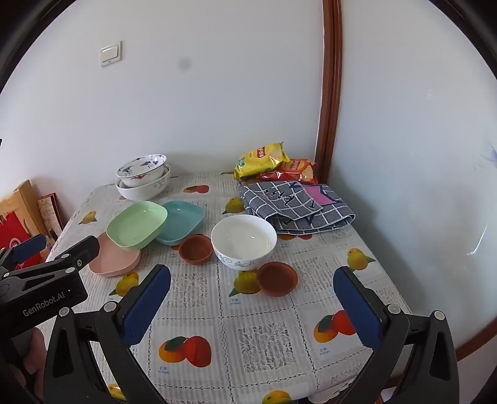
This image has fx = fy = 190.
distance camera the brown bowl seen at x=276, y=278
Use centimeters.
32 centimeters
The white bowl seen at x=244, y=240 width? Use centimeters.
12 centimeters
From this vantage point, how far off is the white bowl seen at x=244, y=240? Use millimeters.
385 millimeters
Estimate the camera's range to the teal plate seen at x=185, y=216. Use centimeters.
47 centimeters
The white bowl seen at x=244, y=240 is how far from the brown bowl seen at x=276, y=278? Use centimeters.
11 centimeters
